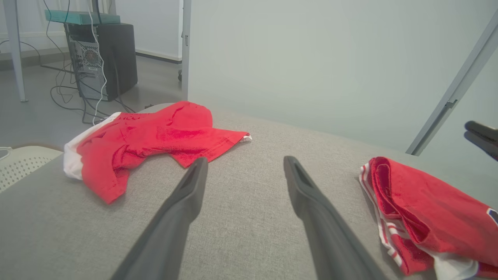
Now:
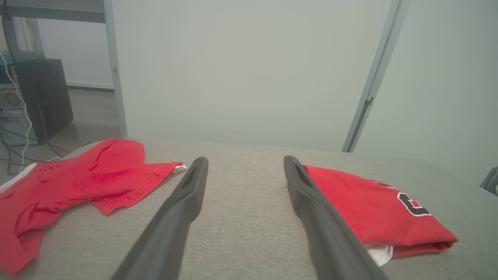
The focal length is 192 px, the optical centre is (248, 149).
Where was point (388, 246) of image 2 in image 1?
[473, 261]
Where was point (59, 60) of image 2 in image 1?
[131, 26]
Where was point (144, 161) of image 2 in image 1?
[213, 127]
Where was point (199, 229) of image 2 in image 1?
[267, 199]
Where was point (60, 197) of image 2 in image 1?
[145, 144]
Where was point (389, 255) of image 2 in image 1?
[473, 271]
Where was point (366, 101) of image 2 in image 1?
[448, 103]
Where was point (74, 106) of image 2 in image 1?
[139, 71]
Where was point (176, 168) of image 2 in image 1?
[243, 137]
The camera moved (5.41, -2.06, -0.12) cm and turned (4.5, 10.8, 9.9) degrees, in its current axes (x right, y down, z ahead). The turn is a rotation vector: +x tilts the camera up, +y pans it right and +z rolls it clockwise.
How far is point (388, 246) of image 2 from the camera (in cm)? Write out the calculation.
Same point in image 1: (473, 261)
Lens distortion: too large to triangulate
Depth ≈ 22.8 cm
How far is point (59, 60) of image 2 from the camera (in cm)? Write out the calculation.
Same point in image 1: (131, 26)
Lens distortion: too large to triangulate
Depth ≈ 123.3 cm
